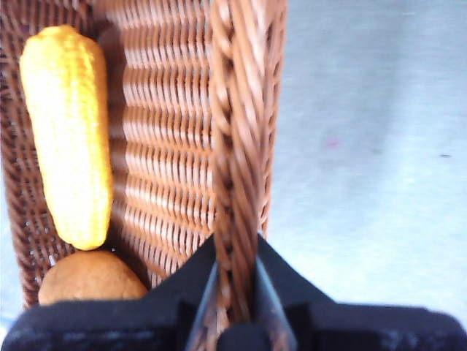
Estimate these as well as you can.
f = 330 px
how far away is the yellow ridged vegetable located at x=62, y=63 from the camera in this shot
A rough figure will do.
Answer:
19 cm
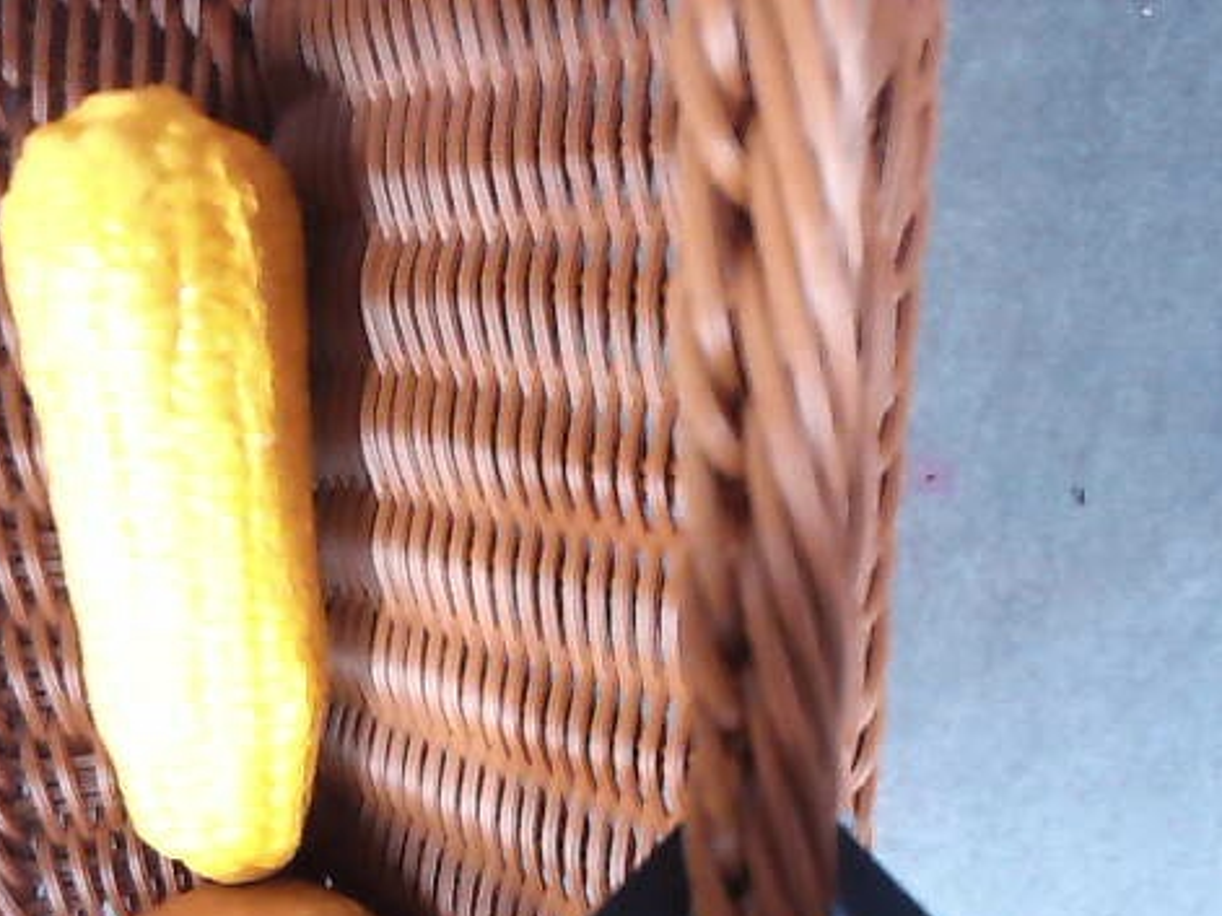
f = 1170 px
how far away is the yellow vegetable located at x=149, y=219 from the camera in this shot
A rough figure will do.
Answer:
19 cm
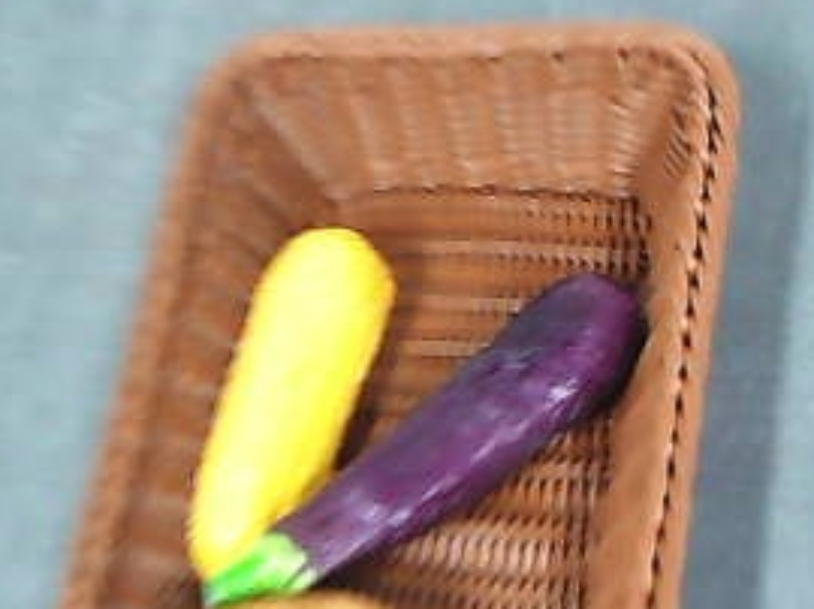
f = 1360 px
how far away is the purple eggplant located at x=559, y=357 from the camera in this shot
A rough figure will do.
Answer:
44 cm
